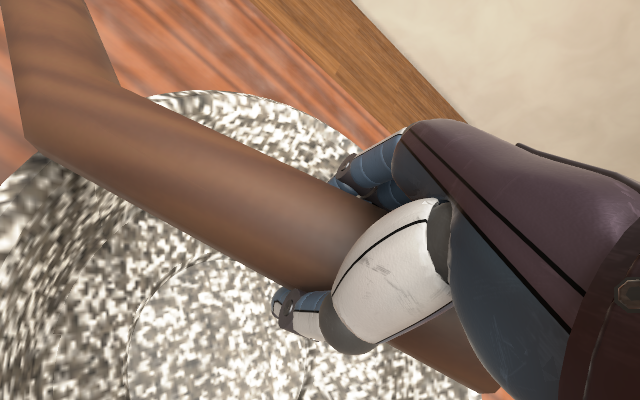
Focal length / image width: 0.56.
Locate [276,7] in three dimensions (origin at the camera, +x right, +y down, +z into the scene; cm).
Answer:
(-23.8, -105.3, 200.8)

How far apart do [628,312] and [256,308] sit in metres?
0.341

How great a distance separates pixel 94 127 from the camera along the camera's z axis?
13.8 cm

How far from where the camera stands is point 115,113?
0.456 ft

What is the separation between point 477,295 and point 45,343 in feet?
0.801

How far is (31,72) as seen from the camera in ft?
0.491

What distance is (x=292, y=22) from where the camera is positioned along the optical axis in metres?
2.045

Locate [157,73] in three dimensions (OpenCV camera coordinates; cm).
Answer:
(-17.8, -13.8, 40.1)

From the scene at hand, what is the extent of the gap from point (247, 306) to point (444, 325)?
0.873ft

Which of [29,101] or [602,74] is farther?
[602,74]

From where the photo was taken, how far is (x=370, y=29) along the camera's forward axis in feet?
8.671

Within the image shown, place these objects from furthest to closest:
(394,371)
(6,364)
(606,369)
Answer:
(394,371) → (6,364) → (606,369)

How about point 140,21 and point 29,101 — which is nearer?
point 29,101

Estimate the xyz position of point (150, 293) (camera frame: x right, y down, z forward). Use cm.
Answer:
(-13.5, 7.5, 29.3)

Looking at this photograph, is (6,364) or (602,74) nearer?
(6,364)

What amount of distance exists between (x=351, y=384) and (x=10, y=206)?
30.3 centimetres

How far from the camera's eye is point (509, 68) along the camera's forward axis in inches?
105.32

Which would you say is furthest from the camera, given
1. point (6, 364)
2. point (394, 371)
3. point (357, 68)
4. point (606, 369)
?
point (357, 68)

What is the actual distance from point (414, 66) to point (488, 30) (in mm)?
552

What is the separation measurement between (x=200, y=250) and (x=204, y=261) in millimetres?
16

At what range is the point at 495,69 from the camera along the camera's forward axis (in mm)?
2707

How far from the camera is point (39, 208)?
0.171m

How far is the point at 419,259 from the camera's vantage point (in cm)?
7.5
